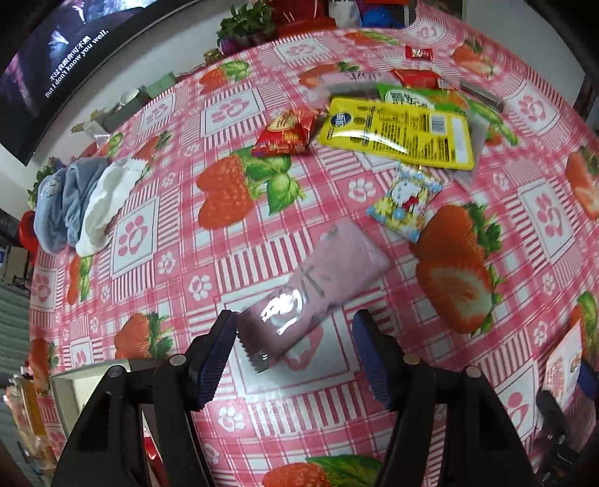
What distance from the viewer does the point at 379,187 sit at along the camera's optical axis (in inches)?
5.74

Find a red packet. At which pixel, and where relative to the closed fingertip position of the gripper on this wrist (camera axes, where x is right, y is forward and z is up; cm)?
(285, 133), offset (-0.7, 2.5, 12.6)

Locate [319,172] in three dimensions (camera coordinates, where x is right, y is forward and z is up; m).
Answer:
(0.018, 0.160, 0.061)

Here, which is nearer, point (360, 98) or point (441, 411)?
point (441, 411)

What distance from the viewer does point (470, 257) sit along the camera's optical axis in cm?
11.7

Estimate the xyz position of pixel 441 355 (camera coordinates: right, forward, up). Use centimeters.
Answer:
(8.5, 10.4, -5.7)

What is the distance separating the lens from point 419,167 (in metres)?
0.144

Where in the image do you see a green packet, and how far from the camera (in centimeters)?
[412, 96], 16.3 centimeters

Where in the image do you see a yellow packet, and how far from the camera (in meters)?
(397, 131), 0.151 meters

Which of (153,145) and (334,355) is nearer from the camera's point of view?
(334,355)

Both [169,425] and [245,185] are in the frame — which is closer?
[169,425]

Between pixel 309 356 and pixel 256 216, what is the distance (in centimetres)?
9.8

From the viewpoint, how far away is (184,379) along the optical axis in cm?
6.6

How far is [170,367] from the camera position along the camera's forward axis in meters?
0.067

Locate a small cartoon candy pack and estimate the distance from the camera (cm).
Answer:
(404, 202), 12.7 cm

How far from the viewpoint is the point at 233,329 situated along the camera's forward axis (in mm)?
110

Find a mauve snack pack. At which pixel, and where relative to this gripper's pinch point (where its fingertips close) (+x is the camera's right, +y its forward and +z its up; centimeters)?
(318, 285), offset (1.3, -0.8, 1.9)

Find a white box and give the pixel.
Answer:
(71,386)

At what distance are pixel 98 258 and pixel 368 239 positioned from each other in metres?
0.277

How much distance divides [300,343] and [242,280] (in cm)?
5.5

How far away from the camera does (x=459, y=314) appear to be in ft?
0.357

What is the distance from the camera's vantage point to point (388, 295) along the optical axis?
0.124 metres

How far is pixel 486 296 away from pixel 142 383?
0.609 ft
